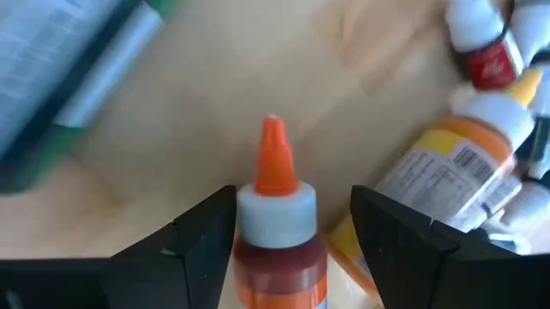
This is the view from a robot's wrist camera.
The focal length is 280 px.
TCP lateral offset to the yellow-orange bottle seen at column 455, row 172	right by 5.8 centimeters
